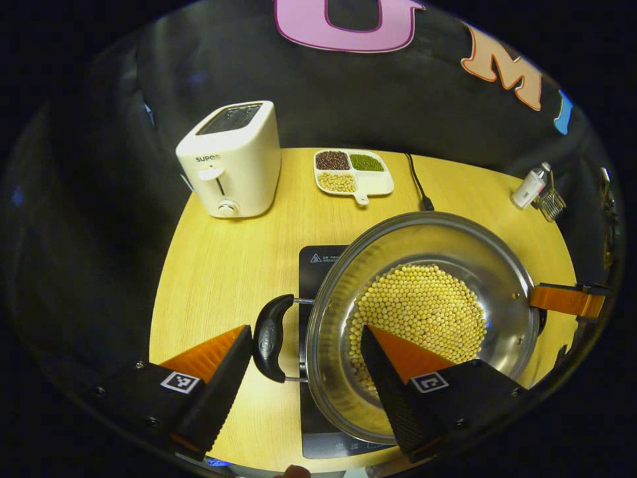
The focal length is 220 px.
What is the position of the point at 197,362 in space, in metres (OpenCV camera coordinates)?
(-0.064, 0.075, 0.082)

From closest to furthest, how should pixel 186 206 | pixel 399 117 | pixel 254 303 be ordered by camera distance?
pixel 254 303
pixel 186 206
pixel 399 117

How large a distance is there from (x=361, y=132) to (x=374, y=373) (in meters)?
0.50

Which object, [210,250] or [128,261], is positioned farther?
[128,261]

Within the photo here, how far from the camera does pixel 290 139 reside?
1.449 feet

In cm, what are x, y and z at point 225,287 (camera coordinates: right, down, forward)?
(-12.2, 7.3, 25.4)

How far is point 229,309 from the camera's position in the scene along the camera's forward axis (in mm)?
238

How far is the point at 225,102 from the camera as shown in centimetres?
33.5

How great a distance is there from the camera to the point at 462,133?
0.39 m

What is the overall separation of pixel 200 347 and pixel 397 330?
0.537 feet

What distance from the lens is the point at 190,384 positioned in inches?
2.21

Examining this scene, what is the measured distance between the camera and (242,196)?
27.0 centimetres

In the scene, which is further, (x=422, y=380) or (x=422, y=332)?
(x=422, y=332)

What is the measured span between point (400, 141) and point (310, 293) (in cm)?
45.6

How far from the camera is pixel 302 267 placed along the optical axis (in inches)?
9.53

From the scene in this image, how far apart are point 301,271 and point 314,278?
0.02 metres

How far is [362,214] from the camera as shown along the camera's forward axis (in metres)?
0.34
